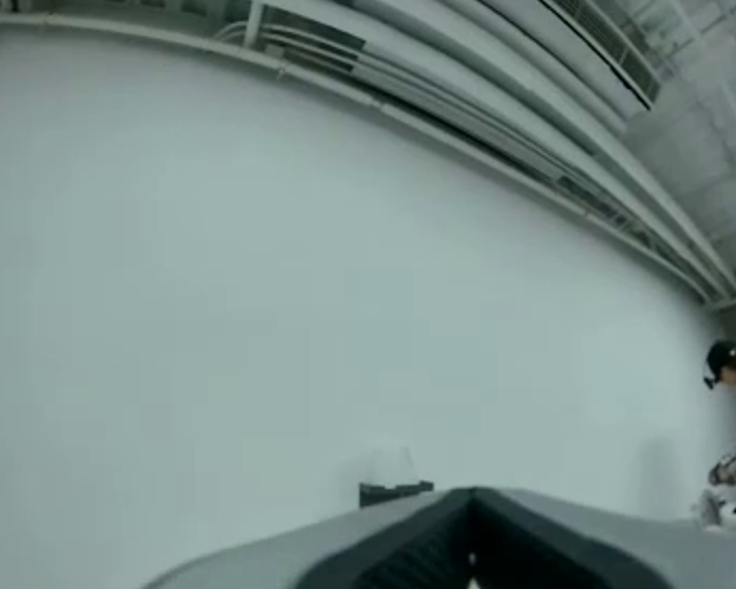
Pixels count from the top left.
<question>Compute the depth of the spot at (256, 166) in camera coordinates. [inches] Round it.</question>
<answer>46 in</answer>
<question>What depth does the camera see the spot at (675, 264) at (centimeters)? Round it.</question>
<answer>202 cm</answer>
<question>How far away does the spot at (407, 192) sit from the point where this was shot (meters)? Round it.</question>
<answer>1.38 m</answer>
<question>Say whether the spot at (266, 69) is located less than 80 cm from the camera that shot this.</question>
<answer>no</answer>
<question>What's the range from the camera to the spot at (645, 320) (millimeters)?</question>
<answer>1754 mm</answer>
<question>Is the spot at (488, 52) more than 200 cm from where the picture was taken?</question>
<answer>no</answer>
